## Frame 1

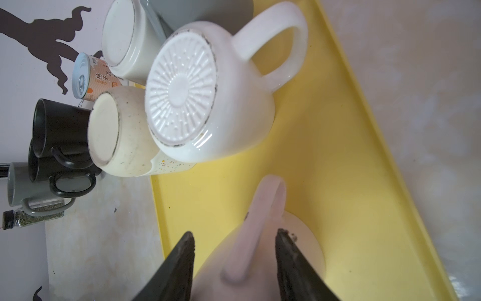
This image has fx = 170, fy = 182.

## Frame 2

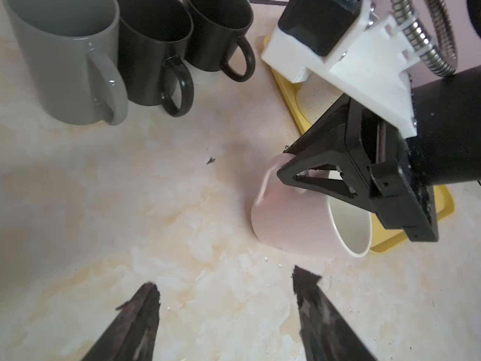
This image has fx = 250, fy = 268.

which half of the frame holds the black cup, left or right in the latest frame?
Left
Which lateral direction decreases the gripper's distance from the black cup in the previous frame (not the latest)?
Left
